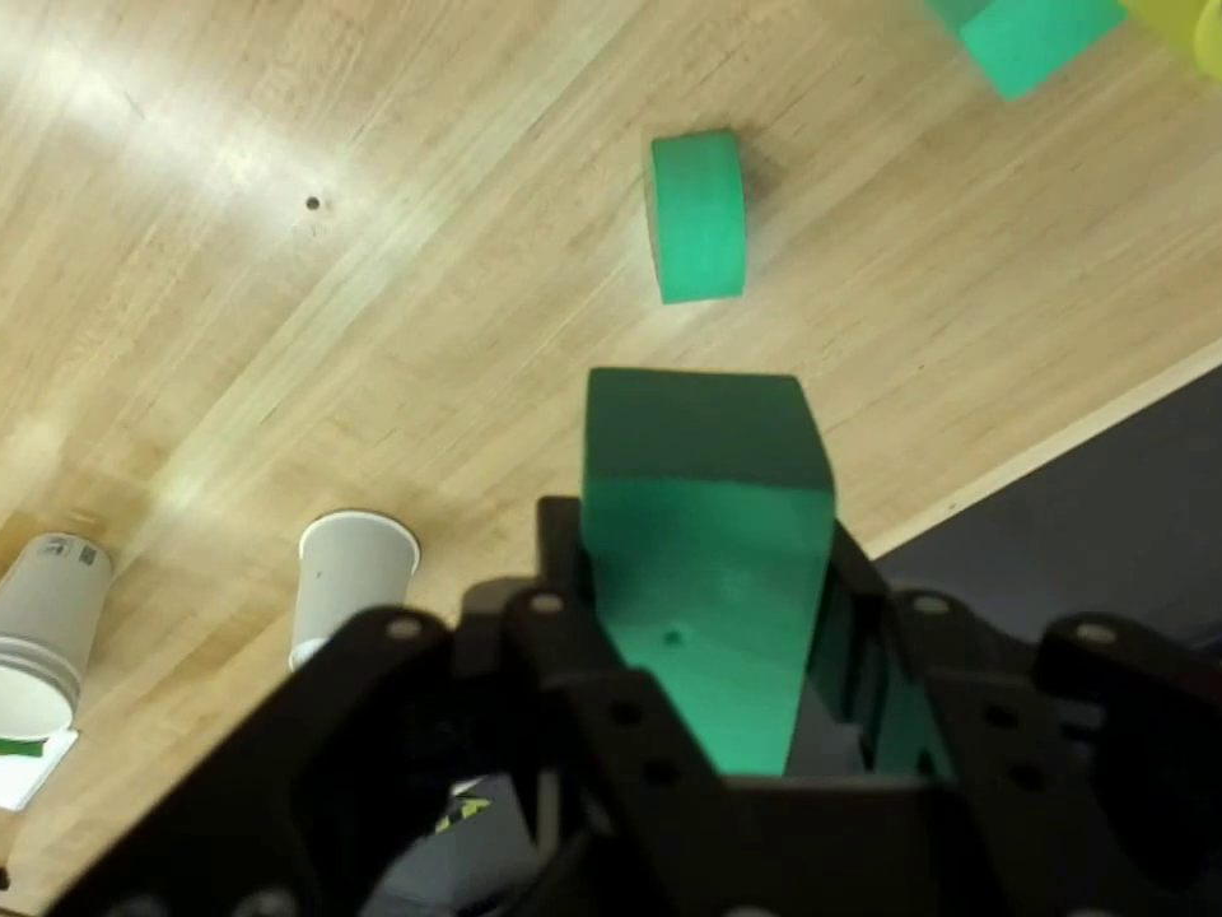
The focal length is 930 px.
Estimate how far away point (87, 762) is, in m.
0.818
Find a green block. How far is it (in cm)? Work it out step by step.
Location: (705, 507)
Endpoints: (592, 567), (823, 578)
Size in the image = sqrt((823 - 592)^2 + (578 - 567)^2) = 231 px
True size ≈ 3.5 cm
Distance = focal length * true size / size in the image = 930 * 3.5 / 231 = 14.1 cm
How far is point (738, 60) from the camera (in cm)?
39.6
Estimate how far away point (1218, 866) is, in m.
0.106
